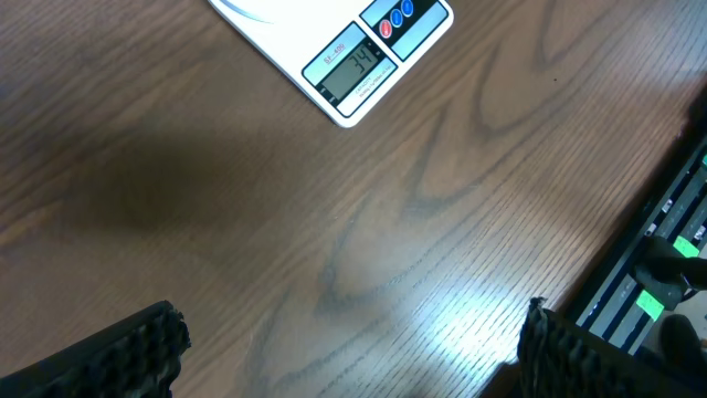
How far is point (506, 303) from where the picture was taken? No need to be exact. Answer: 319 mm
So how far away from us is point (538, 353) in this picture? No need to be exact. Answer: 91 mm
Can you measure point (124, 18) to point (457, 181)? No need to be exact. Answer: 323 mm
